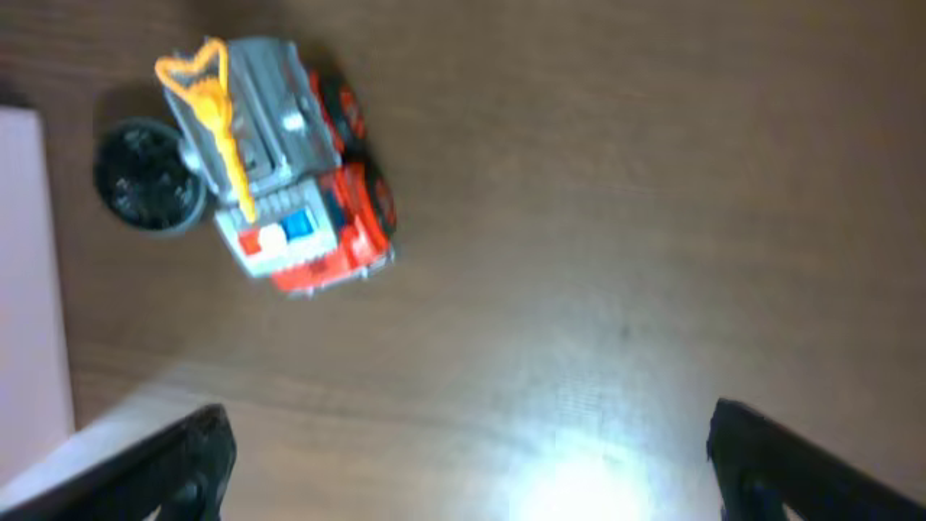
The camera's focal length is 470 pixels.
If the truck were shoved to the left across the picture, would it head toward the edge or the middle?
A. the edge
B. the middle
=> A
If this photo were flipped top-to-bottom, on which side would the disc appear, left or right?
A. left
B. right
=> A
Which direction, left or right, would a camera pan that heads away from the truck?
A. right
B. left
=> A
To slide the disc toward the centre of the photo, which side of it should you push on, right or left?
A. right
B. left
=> B
